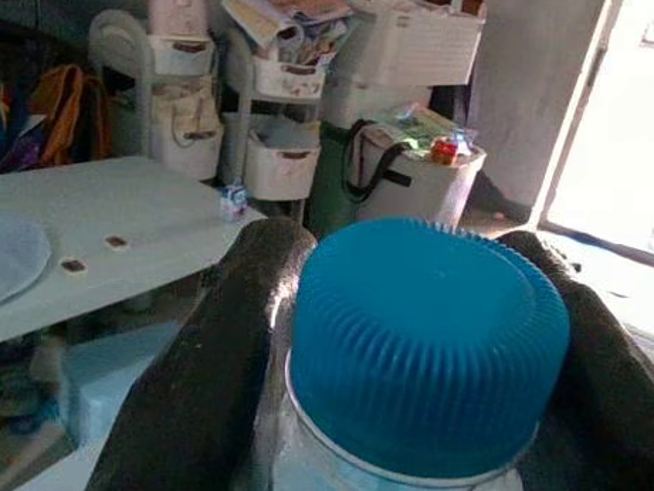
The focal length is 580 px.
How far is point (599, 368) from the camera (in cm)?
6.6
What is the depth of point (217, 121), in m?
1.480
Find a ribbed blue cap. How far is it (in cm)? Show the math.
Pixel: (431, 332)
Edge pixels: (295, 320), (554, 383)
Span in pixels = √((554 − 295)² + (383 − 320)²) = 267 px
Physical span ≈ 2.9 cm
Distance = focal length × physical span / span in pixels = 580 × 2.9 / 267 = 6.3 cm
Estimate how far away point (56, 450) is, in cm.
106.6
